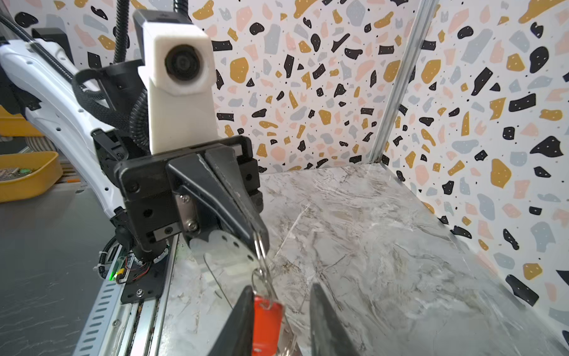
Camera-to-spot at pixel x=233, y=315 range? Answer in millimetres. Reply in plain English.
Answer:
It's roughly 75 mm from the lens.
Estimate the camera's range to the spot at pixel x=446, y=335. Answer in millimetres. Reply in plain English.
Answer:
Roughly 404 mm.
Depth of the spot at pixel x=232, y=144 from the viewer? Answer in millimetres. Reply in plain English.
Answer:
About 188 mm.
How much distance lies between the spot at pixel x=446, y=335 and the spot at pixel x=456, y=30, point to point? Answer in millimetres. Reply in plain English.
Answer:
674 mm
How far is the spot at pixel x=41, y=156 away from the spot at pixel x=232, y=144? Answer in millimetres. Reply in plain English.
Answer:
Roughly 837 mm.
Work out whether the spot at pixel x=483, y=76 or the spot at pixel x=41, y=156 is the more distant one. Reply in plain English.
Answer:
The spot at pixel x=41, y=156, I'd say.
